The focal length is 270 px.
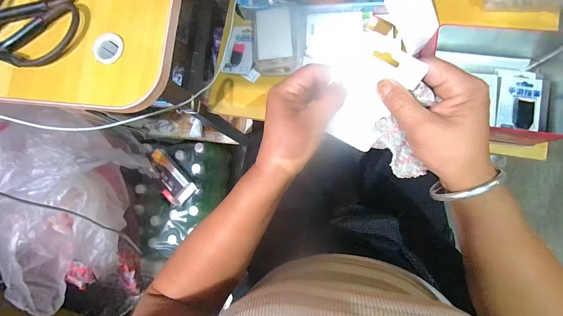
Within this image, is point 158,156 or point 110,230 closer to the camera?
point 110,230

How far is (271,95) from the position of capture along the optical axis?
253 mm

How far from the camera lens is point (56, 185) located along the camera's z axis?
1.605 ft

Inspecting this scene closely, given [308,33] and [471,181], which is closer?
[471,181]

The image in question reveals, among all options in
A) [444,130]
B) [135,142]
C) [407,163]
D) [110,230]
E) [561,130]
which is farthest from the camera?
[135,142]

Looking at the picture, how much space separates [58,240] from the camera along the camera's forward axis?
590mm

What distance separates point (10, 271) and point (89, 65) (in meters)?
0.487

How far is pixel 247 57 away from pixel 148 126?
45.5cm

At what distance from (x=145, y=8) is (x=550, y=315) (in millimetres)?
452

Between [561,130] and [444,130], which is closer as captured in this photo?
[444,130]

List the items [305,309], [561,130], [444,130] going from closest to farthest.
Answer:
[305,309], [444,130], [561,130]

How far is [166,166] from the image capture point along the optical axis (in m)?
0.812

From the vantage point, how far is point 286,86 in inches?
9.81

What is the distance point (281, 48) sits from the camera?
1.536ft

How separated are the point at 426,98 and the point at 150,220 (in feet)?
2.737

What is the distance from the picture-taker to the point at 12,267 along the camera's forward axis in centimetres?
49.2

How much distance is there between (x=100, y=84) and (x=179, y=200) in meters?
0.602

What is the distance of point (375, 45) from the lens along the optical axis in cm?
48.5

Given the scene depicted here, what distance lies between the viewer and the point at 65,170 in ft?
1.577

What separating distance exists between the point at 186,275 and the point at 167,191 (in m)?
0.577

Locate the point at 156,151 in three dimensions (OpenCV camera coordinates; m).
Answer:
(-0.382, -0.020, 0.820)

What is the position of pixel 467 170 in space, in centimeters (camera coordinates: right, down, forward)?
(15.3, 1.0, 22.1)

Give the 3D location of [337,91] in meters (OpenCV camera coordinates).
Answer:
(0.050, -0.059, 0.240)
